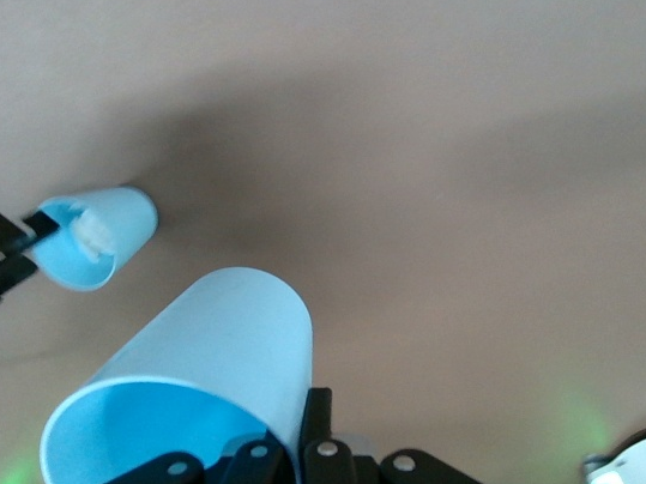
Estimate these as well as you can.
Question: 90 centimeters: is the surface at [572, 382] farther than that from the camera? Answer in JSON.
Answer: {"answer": false}

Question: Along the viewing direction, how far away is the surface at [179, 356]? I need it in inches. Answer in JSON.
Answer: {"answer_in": 4.9}

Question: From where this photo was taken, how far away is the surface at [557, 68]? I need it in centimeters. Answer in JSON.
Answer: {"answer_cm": 34.9}

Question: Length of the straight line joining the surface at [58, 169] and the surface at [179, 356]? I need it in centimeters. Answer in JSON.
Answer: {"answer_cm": 38.0}

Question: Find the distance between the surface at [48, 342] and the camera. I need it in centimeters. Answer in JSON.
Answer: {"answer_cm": 53.7}

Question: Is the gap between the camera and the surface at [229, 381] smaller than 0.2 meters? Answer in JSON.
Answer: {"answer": true}

